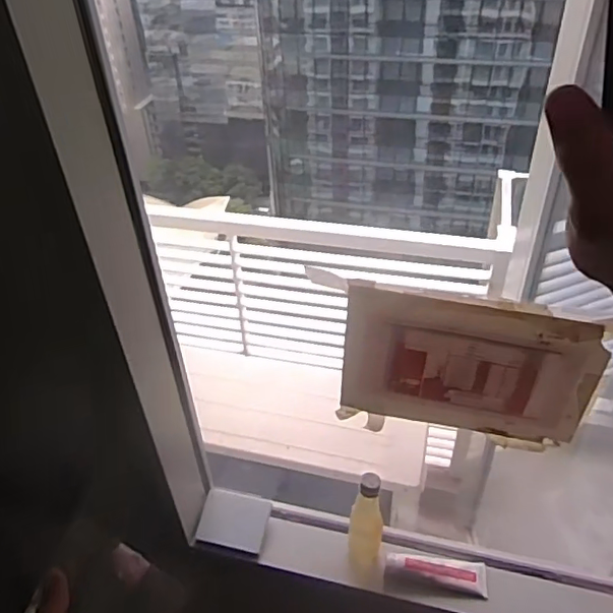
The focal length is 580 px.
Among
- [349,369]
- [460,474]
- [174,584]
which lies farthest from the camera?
[460,474]

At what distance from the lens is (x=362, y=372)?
747mm

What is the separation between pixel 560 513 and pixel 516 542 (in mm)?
182

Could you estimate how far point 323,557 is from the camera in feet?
3.352

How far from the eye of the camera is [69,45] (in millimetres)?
550

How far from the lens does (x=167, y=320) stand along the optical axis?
2.677 feet

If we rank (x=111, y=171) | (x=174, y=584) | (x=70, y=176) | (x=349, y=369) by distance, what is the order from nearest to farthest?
(x=70, y=176) → (x=111, y=171) → (x=349, y=369) → (x=174, y=584)

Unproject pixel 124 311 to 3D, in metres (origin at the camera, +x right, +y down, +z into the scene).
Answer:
(-0.223, 0.006, 0.707)

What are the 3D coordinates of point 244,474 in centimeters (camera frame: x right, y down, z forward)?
(-11.3, 30.6, 105.3)

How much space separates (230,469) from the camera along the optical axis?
1.064 metres

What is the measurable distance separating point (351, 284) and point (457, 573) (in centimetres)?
56.9

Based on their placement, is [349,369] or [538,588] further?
[538,588]

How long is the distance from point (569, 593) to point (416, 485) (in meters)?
0.401

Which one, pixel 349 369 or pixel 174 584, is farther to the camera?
pixel 174 584

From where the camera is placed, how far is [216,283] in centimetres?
202.0

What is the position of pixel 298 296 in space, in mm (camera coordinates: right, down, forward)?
(-29, -37, 2083)

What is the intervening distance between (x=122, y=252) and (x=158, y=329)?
5.71 inches

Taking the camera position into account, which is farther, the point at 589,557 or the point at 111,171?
the point at 589,557

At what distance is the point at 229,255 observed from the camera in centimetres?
197.2

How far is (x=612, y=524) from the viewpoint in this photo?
1736 mm

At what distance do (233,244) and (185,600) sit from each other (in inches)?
49.18

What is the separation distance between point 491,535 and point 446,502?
6.89 inches

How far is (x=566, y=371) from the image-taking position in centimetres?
65.7
